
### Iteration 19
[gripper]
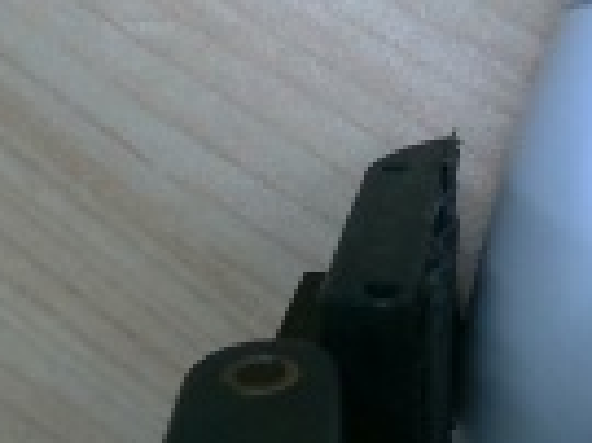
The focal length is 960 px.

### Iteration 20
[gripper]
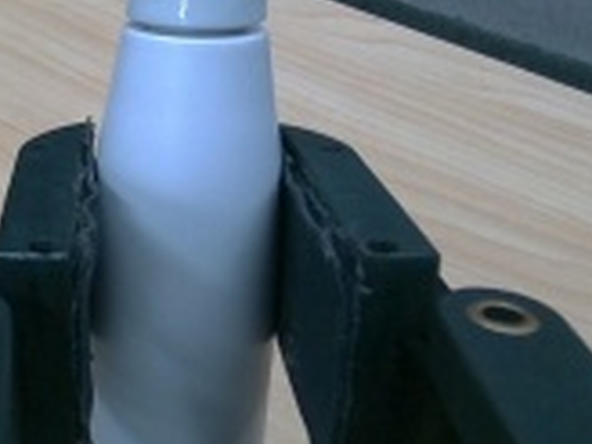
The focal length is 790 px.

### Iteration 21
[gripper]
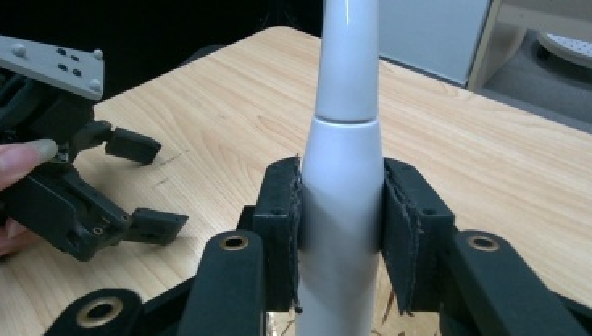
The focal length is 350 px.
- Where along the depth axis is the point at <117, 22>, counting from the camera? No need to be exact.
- I'd say 1.28 m.
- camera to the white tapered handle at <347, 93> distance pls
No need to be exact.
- Somewhere near 0.08 m.
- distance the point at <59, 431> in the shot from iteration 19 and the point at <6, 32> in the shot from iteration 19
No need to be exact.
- Looks like 0.05 m.
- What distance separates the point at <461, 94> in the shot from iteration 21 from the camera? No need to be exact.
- Depth: 0.38 m.
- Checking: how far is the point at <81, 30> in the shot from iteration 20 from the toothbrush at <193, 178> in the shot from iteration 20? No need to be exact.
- My estimate is 0.35 m.
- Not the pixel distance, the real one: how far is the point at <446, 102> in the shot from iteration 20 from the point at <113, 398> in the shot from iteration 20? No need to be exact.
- It's about 0.33 m.
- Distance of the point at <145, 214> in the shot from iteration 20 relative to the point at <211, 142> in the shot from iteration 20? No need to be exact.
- It comes to 0.01 m.
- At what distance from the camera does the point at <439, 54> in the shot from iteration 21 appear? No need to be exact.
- Around 1.33 m.
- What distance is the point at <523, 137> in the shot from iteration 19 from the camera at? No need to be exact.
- Close to 0.09 m.
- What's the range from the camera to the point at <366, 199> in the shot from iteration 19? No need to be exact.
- Roughly 0.09 m from the viewpoint.
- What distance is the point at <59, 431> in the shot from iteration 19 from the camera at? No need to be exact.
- 0.12 m, roughly.
